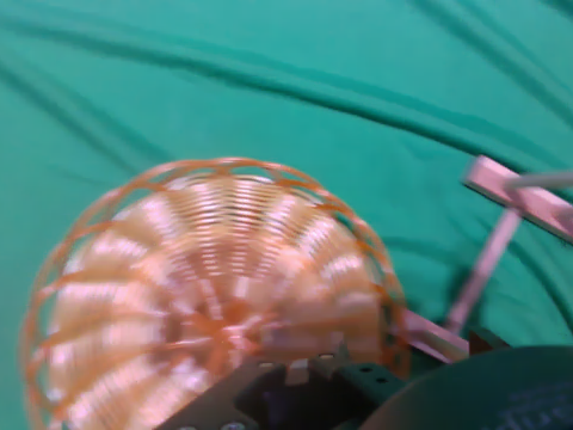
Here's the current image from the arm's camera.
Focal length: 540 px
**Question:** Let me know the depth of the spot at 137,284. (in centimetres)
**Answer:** 33.5 centimetres.

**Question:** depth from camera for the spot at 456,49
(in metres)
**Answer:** 0.361 metres.

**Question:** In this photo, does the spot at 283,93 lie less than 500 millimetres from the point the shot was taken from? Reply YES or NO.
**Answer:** YES.

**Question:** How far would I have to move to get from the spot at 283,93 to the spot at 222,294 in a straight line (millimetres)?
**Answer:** 135 millimetres.

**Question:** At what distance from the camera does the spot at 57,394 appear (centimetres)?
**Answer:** 32.0 centimetres.

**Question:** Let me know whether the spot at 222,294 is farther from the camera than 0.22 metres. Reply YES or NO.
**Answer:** YES.

